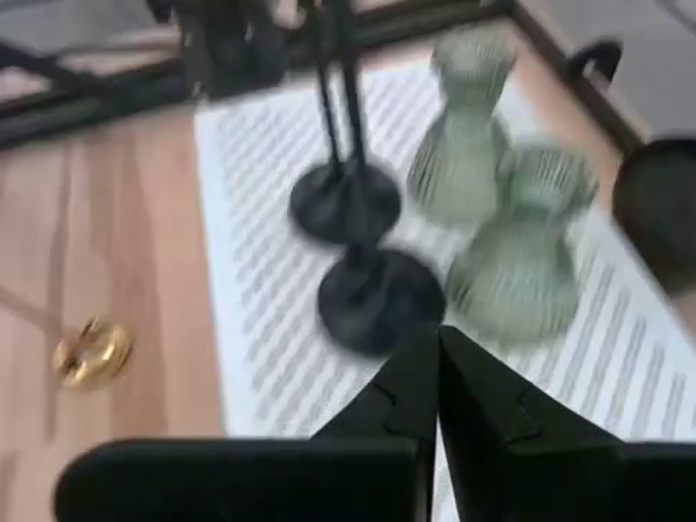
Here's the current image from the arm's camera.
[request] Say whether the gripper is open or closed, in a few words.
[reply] Closed, fingers together
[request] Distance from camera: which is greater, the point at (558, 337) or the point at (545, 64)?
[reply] point at (545, 64)
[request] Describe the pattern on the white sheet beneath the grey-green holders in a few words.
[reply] Rows of short grey dashes
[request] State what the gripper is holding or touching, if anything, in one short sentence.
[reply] The gripper does not appear to be holding anything.
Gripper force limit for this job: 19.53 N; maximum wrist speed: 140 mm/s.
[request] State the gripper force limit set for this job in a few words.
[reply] 19.53 N
